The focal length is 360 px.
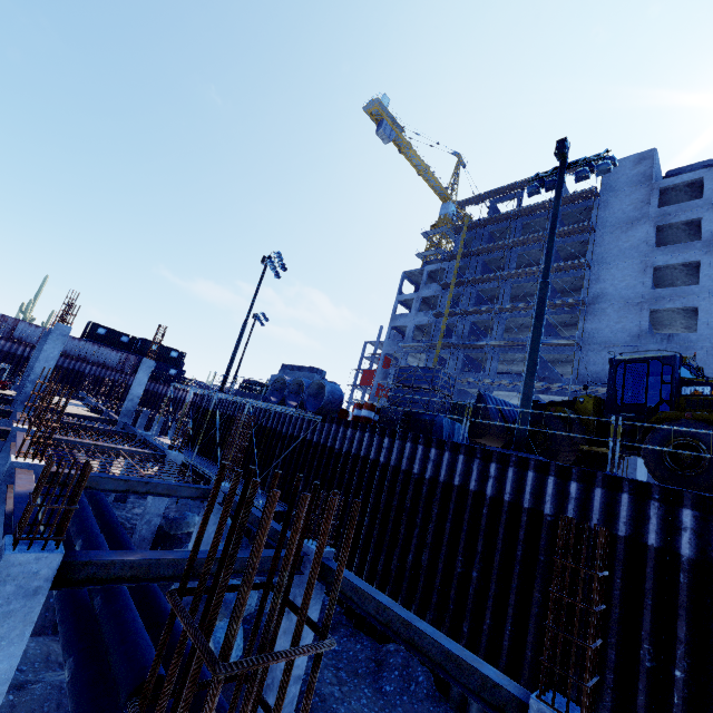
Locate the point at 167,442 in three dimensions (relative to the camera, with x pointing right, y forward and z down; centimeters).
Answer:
(-1285, 2427, 588)

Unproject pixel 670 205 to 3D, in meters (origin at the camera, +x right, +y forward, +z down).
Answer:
(29.96, 34.06, -14.42)

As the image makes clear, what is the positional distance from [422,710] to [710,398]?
433 inches

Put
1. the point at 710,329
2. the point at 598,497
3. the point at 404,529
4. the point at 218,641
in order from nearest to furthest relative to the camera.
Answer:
the point at 598,497
the point at 218,641
the point at 404,529
the point at 710,329

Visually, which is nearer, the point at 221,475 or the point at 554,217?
the point at 221,475

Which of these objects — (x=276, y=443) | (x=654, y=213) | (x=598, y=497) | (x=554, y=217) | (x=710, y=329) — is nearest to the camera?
(x=598, y=497)

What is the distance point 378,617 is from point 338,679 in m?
4.68

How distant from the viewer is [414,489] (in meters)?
11.5

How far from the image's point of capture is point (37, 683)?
8.29m

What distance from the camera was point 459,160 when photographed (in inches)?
2751

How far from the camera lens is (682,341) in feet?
89.0

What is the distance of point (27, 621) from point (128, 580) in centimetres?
116

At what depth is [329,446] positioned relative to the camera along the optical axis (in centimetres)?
1489

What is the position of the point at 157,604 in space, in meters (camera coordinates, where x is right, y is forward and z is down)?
(-5.09, 9.13, 6.35)

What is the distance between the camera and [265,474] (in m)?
17.3

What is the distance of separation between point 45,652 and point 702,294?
4098cm

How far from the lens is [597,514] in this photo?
8.07 m

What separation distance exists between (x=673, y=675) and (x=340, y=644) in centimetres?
785

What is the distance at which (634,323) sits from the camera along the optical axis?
29688 mm

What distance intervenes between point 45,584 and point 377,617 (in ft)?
16.6

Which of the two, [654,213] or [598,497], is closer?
[598,497]

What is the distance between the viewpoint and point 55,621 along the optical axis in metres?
10.7

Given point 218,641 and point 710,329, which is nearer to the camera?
point 218,641
